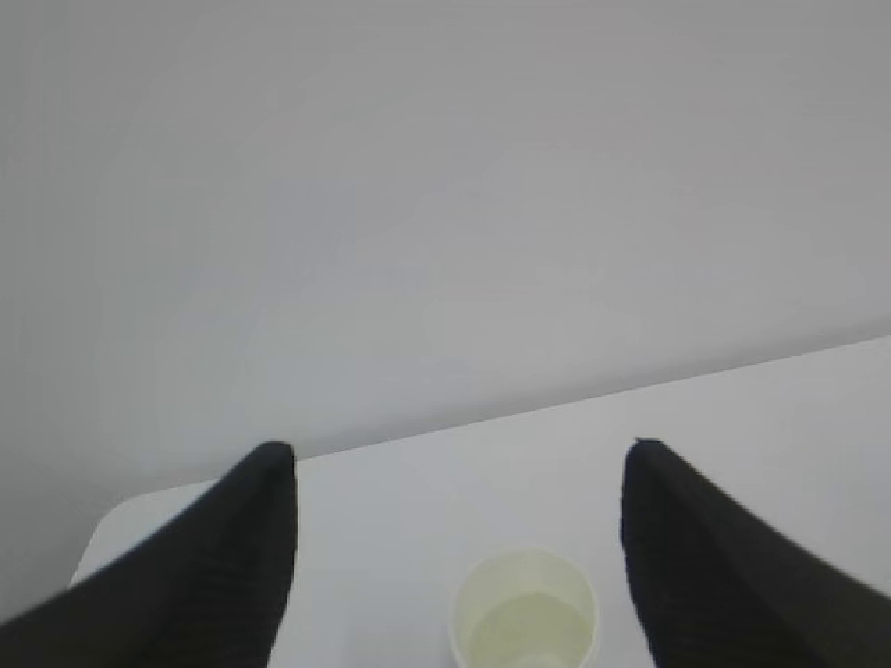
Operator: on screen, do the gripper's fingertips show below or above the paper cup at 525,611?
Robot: Above.
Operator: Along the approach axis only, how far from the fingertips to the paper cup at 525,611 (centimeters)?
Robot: 16.5 cm.
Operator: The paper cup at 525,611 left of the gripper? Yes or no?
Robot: No.
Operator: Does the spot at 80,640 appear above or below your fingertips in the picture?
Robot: Below.
